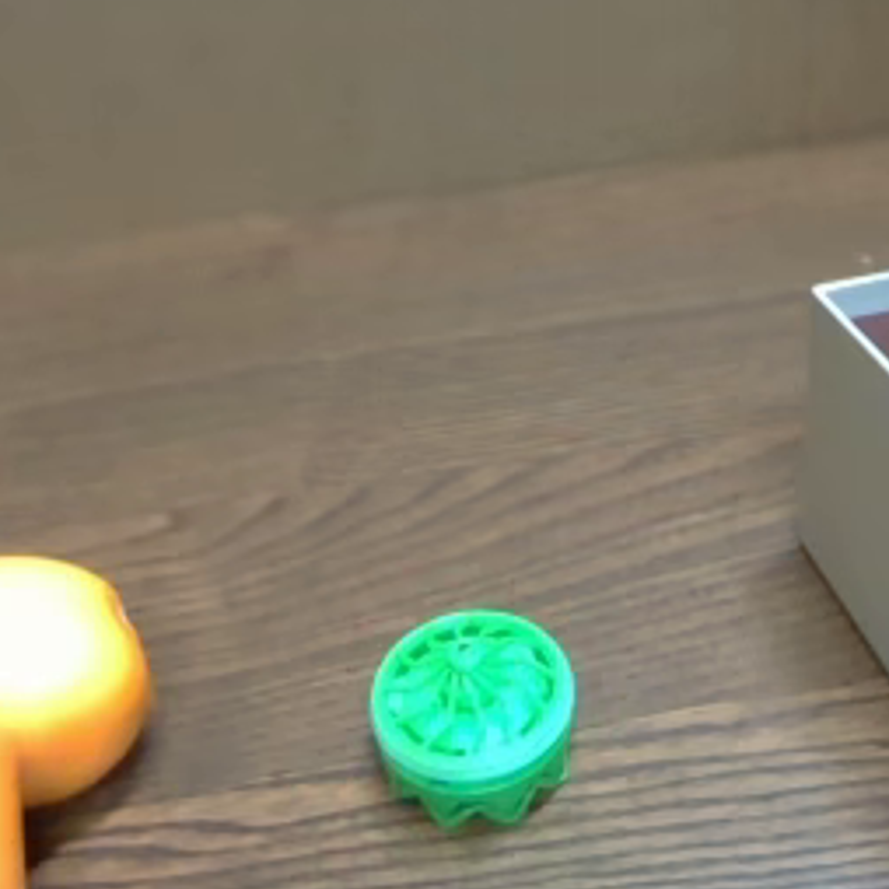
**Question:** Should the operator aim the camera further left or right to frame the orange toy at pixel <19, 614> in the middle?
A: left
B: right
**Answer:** A: left

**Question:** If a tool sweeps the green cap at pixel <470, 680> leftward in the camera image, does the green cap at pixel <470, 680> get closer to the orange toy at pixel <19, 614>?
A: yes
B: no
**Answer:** A: yes

